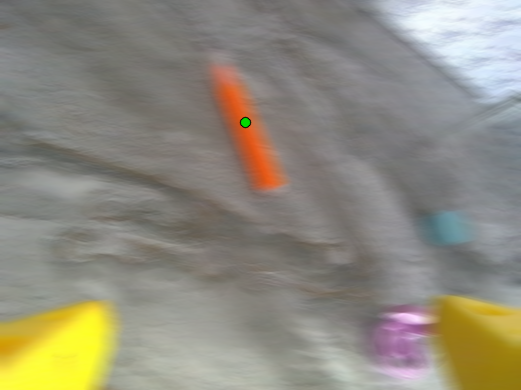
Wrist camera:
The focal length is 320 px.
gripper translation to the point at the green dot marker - left 2 centimetres, up 1 centimetre and forward 20 centimetres
